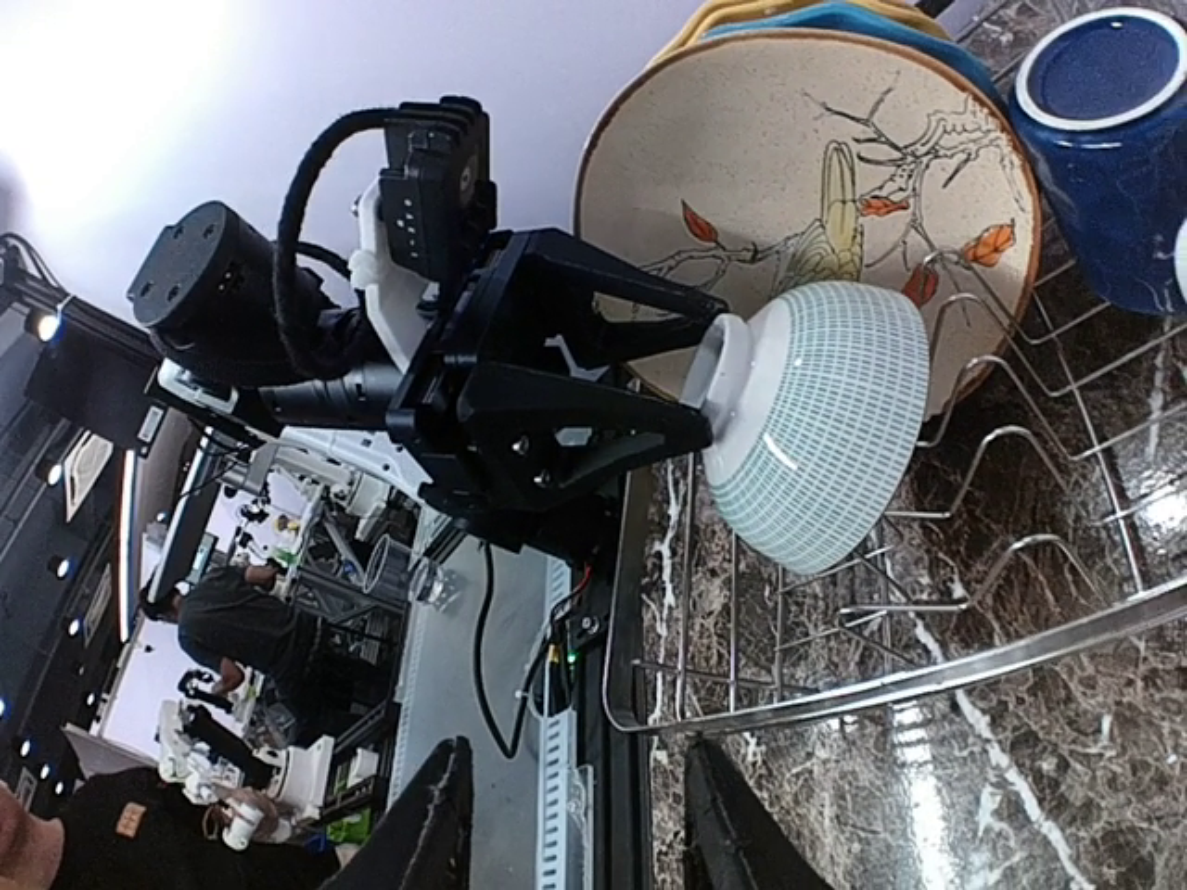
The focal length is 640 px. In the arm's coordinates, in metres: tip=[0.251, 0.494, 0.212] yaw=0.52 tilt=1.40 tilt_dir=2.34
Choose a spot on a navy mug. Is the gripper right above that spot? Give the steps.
Navy mug: pixel (1095, 158)
Where the gripper would land: (1013, 809)
Error right in the picture ≈ 0.151 m
Error up in the picture ≈ 0.128 m
Picture right, in the arm's axes = (cos(yaw), sin(yaw)) = (cos(0.52), sin(0.52)) = (0.868, 0.497)
Picture up, in the arm's axes = (-sin(yaw), cos(yaw)) = (-0.497, 0.868)
Move = error right * picture right + error up * picture up = 0.151 * (0.868, 0.497) + 0.128 * (-0.497, 0.868) = (0.067, 0.186) m
Goal = tip + move = (0.251, 0.494) + (0.067, 0.186) = (0.318, 0.680) m
Length of the move = sqrt(0.067^2 + 0.186^2) = 0.198 m
Lined up (within 0.02 m)? 0.198 >= 0.02, so no
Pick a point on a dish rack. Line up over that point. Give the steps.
Dish rack: pixel (755, 648)
Where the gripper would land: (1013, 809)
Error right in the picture ≈ -0.113 m
Error up in the picture ≈ 0.134 m
Picture right, in the arm's axes = (cos(yaw), sin(yaw)) = (cos(0.52), sin(0.52)) = (0.868, 0.497)
Picture up, in the arm's axes = (-sin(yaw), cos(yaw)) = (-0.497, 0.868)
Move = error right * picture right + error up * picture up = -0.113 * (0.868, 0.497) + 0.134 * (-0.497, 0.868) = (-0.165, 0.060) m
Goal = tip + move = (0.251, 0.494) + (-0.165, 0.060) = (0.086, 0.554) m
Length of the move = sqrt((-0.165)^2 + 0.060^2) = 0.176 m
Lined up before moving (within 0.02 m)? 0.176 >= 0.02, so no
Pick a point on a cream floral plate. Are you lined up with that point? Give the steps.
Cream floral plate: pixel (772, 162)
Where the gripper would land: (1013, 809)
Error right in the picture ≈ 0.068 m, after correcting for the viewing angle (in raw pixels, the point is left of the landing spot)
Error up in the picture ≈ 0.208 m
Picture right, in the arm's axes = (cos(yaw), sin(yaw)) = (cos(0.52), sin(0.52)) = (0.868, 0.497)
Picture up, in the arm's axes = (-sin(yaw), cos(yaw)) = (-0.497, 0.868)
Move = error right * picture right + error up * picture up = 0.068 * (0.868, 0.497) + 0.208 * (-0.497, 0.868) = (-0.044, 0.214) m
Goal = tip + move = (0.251, 0.494) + (-0.044, 0.214) = (0.207, 0.708) m
Length of the move = sqrt((-0.044)^2 + 0.214^2) = 0.218 m
Lined up (within 0.02 m)? 0.218 >= 0.02, so no
